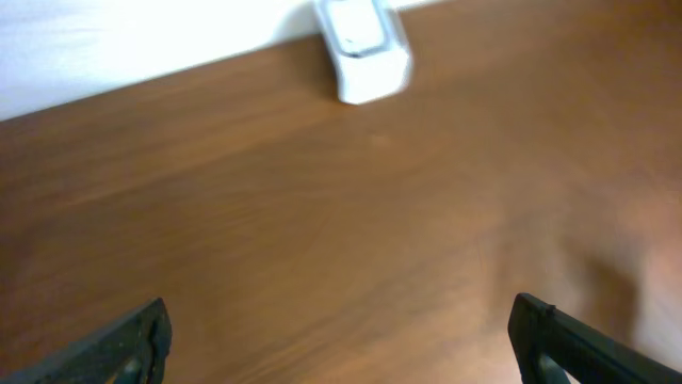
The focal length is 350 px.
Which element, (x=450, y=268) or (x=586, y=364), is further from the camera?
(x=450, y=268)

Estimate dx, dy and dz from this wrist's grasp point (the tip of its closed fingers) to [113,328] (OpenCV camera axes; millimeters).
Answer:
(-50, -4, -20)

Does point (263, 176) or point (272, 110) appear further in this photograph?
point (272, 110)

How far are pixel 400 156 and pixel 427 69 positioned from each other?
158 millimetres

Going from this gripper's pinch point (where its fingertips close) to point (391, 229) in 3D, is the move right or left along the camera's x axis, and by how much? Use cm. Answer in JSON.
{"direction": "right", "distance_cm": 6.2}

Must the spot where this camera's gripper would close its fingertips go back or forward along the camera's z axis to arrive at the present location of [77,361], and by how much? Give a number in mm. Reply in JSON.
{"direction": "back", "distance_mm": 30}

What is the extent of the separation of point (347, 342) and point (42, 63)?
0.489 metres

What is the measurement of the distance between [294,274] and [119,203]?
226 millimetres

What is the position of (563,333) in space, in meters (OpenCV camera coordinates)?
(0.047, 0.030, 0.073)

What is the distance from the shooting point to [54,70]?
427 millimetres

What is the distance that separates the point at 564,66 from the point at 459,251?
0.373 m

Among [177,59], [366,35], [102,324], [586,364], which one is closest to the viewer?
[586,364]

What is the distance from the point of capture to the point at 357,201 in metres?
0.438

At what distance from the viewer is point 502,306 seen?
1.332 ft

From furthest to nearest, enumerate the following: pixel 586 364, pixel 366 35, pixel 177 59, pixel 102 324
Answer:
pixel 177 59 → pixel 366 35 → pixel 102 324 → pixel 586 364

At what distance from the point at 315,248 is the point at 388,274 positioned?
9.1cm

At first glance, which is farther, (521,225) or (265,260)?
(521,225)

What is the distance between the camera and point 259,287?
389 mm

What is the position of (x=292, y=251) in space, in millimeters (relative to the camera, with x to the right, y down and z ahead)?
(-59, 68, 407)

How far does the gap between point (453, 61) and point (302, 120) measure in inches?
10.16

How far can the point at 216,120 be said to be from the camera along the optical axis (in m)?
0.461

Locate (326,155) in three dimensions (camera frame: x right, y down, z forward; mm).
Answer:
(-21, -50, 457)

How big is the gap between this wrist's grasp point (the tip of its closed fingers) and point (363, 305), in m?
0.313

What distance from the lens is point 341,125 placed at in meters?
0.475

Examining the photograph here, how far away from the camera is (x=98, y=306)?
36.6 centimetres

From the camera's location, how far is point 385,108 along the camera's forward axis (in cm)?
49.2

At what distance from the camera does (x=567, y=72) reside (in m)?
0.551
